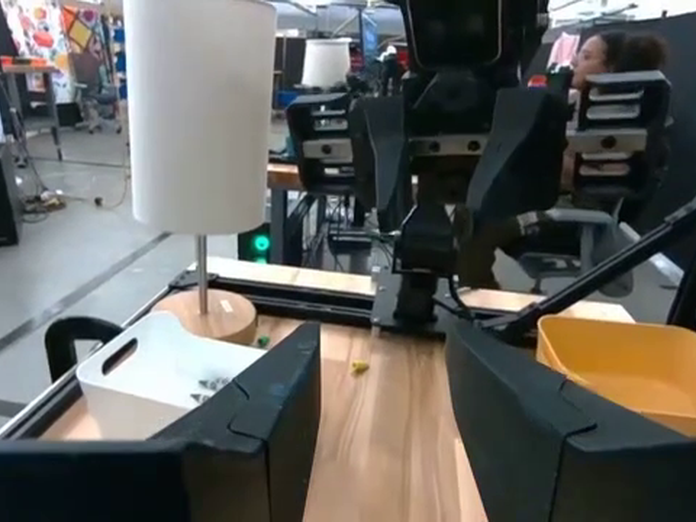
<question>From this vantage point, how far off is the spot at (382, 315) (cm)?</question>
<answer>about 68.8 centimetres</answer>
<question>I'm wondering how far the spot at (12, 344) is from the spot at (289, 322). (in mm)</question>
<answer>about 2018 millimetres</answer>
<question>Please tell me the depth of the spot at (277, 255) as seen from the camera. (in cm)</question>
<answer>about 206.9 centimetres</answer>
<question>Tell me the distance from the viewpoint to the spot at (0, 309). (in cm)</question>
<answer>about 236.5 centimetres</answer>
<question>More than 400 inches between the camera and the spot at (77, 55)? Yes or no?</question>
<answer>no</answer>
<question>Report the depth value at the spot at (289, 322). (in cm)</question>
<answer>about 69.1 centimetres</answer>
